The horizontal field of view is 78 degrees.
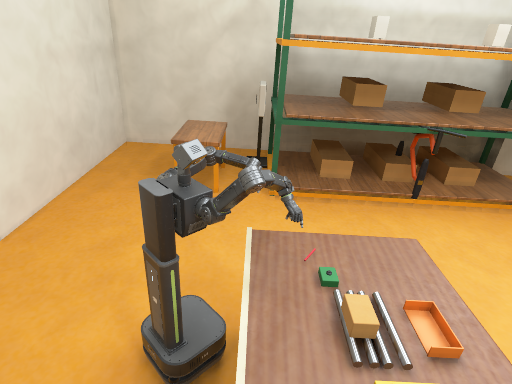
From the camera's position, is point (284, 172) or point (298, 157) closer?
point (284, 172)

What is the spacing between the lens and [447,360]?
46.22 inches

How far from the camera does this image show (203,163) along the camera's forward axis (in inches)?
72.44

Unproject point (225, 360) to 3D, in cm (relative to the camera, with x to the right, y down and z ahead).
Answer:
(-19.9, 109.8, 204.4)

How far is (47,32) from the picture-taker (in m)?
3.493

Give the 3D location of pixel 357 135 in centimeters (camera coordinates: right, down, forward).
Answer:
(184.3, -102.6, 569.7)

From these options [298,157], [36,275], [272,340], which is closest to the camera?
[272,340]

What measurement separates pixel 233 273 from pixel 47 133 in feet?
8.915

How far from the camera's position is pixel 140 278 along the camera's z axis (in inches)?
104.91

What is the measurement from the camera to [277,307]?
135.5cm

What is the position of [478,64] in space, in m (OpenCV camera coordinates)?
(3.643, -2.087, 5.137)

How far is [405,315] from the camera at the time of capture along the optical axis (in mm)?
1357

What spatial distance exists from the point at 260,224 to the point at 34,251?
2198mm

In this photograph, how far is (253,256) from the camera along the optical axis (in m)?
1.656

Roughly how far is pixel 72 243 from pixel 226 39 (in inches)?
148.95

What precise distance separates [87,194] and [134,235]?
1.192 meters

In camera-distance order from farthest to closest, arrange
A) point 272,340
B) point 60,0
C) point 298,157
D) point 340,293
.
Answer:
point 298,157, point 60,0, point 340,293, point 272,340

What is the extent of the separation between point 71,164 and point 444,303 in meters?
4.315

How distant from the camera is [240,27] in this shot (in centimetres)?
494.7

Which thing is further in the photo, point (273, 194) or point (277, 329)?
point (273, 194)

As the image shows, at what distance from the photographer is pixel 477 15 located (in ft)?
15.836

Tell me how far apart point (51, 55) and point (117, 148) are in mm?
2034

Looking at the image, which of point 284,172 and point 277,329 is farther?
point 284,172
